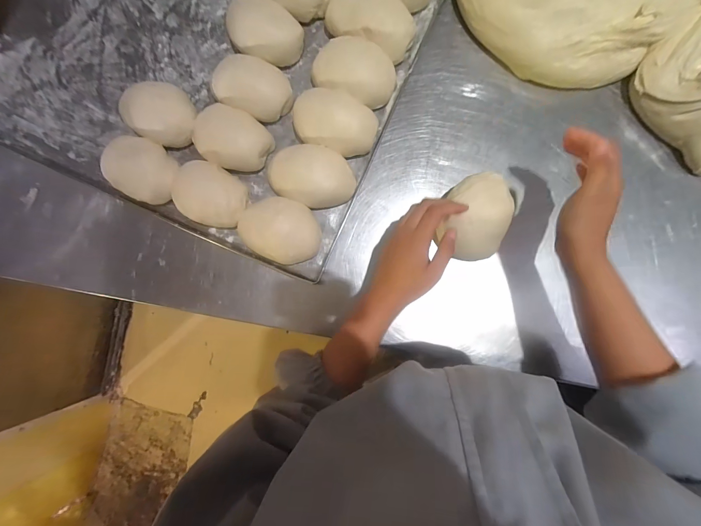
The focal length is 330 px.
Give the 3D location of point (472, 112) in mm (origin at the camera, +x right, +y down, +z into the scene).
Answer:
(192, -236, 512)

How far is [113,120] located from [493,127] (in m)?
0.637

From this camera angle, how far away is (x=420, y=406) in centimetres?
24.8

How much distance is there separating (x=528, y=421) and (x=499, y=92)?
19.39 inches

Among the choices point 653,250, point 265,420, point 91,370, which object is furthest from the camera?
point 91,370

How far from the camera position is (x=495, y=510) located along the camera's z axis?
17.3cm

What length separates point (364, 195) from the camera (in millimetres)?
512

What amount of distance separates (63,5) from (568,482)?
96.2 centimetres

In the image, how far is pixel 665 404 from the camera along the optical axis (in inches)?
11.15

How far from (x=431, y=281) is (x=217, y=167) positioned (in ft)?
1.176

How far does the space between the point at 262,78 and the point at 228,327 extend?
116.6 cm

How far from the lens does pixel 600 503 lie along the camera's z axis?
181mm

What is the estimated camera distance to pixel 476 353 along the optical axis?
497 millimetres

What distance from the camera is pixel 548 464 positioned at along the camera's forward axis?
18.4 centimetres

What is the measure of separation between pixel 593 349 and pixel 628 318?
0.150ft

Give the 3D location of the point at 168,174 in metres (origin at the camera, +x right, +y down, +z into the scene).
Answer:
(-0.286, -0.139, 0.512)

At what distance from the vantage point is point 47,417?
1.310 m

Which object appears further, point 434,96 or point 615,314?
point 434,96

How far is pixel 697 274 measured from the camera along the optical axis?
0.463 metres

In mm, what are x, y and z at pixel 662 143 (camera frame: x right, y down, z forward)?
(454, -174, 476)

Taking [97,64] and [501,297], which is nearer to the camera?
[501,297]

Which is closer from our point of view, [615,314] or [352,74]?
[615,314]

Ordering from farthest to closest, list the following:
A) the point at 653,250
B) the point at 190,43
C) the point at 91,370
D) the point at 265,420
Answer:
1. the point at 91,370
2. the point at 190,43
3. the point at 653,250
4. the point at 265,420
